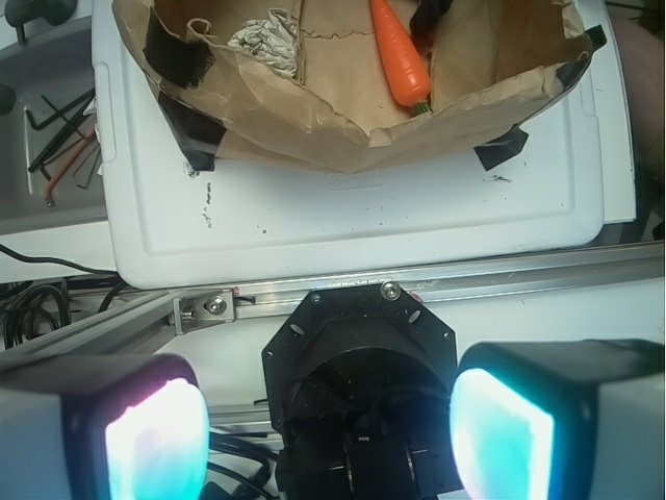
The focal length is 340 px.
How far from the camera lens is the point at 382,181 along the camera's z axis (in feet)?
0.91

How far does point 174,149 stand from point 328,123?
0.588 ft

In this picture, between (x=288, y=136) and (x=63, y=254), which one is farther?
(x=63, y=254)

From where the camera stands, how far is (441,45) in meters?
0.27

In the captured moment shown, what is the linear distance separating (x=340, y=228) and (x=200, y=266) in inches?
4.69

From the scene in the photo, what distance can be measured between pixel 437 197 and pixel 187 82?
7.91 inches

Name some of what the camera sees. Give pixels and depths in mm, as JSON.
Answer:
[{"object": "white lid", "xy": [364, 218], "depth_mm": 279}, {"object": "bag", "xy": [342, 131], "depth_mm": 160}, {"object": "white paper", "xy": [264, 38], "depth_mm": 237}, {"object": "aluminium rail", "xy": [281, 296], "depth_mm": 280}]

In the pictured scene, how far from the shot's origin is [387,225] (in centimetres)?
27.8

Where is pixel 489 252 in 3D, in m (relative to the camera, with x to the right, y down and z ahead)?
(0.141, -0.001, 0.276)

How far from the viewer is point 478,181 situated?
276mm

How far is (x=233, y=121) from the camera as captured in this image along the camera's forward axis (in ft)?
0.57

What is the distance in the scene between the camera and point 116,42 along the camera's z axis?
28.0 centimetres

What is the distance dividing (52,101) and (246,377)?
30.9 cm

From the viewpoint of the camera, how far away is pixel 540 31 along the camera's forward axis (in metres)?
0.18

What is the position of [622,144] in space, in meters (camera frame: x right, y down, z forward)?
(0.267, -0.096, 0.273)

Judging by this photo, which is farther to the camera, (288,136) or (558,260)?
(558,260)

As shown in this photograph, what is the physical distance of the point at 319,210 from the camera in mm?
280
